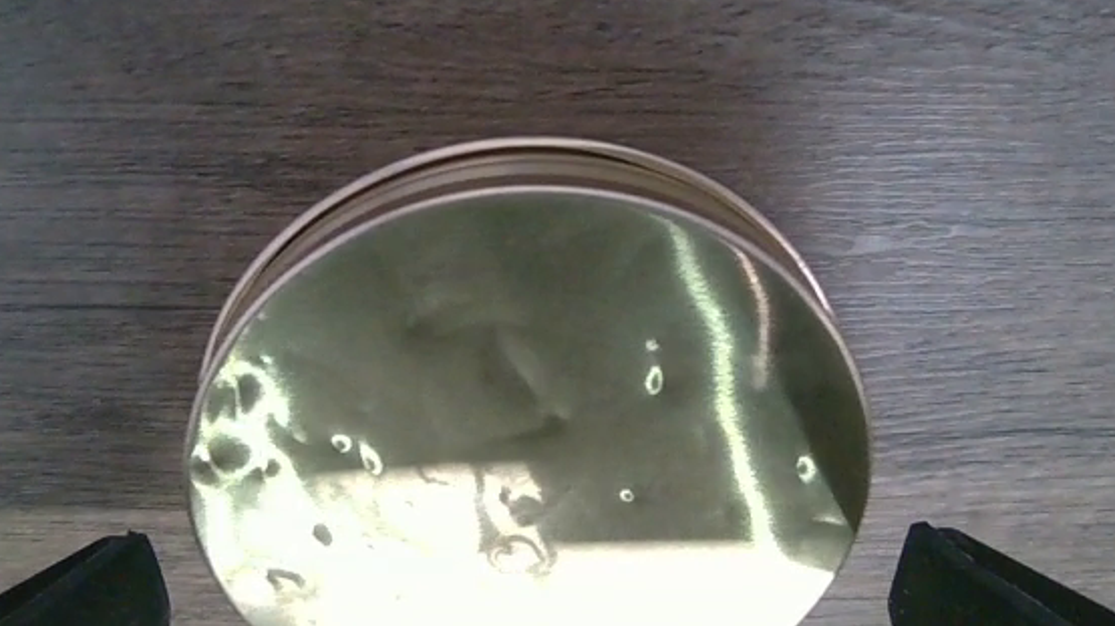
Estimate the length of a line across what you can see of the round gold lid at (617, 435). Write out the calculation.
True size ≈ 7.8 cm
Edges: (188, 435), (868, 435)
Size in pixels = 868 − 188 = 680 px
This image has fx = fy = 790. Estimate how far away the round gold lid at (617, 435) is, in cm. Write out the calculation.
Distance = focal length × true size ÷ size in pixels = 790 × 7.8 ÷ 680 = 9.1 cm
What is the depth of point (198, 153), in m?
0.09
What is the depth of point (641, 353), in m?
0.09
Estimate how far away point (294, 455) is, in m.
0.09
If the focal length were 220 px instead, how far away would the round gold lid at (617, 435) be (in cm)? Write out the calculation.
Distance = focal length × true size ÷ size in pixels = 220 × 7.8 ÷ 680 = 2.5 cm
